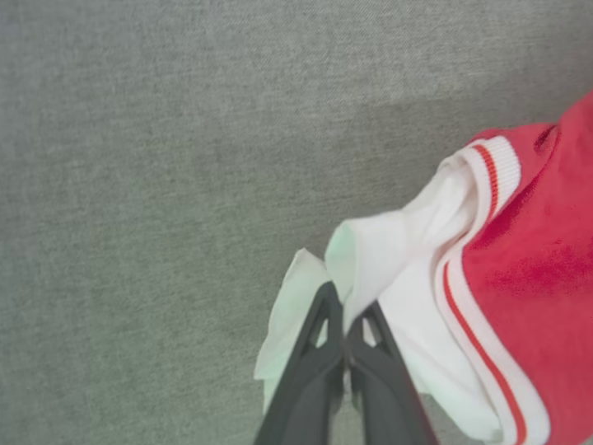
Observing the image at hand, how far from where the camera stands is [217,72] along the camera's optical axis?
16.3 centimetres

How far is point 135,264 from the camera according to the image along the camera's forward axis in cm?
15.7

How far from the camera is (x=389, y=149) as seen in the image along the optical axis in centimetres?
16.6

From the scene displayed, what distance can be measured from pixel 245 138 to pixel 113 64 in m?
0.055

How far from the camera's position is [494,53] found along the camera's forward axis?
0.173 m

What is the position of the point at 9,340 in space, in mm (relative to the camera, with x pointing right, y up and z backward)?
(-101, -42, -154)

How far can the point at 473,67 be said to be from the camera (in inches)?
6.76

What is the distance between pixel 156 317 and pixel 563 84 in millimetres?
206

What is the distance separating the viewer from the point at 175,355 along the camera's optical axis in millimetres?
157

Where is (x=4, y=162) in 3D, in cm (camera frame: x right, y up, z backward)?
(-10.3, 2.1, -15.5)

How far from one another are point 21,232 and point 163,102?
2.69 inches

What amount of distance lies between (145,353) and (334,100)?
12.2cm

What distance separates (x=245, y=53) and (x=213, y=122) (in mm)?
31

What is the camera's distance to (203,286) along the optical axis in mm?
158

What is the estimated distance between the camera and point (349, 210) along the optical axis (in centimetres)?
16.3

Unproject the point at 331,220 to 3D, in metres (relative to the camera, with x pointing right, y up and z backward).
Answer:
(0.014, 0.001, -0.163)

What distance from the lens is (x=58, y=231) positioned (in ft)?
0.510

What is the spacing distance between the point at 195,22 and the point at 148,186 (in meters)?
0.067
